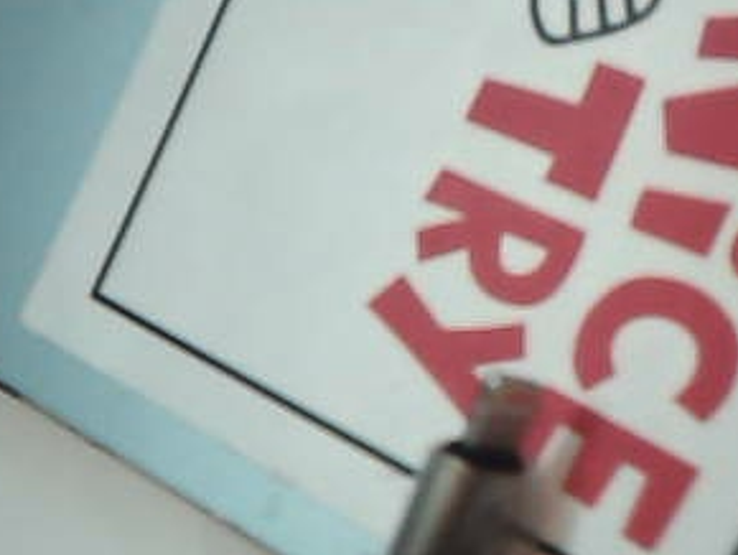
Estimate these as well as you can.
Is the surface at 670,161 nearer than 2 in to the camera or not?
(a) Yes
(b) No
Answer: (b) No
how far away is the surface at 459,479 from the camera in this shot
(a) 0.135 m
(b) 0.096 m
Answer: (b) 0.096 m
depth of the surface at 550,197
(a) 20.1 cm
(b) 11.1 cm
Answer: (b) 11.1 cm
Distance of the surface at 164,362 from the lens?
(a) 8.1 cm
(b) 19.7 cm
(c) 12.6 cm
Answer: (c) 12.6 cm
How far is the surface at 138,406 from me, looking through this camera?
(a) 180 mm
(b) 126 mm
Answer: (b) 126 mm
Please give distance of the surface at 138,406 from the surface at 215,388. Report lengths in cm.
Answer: 1.0 cm.
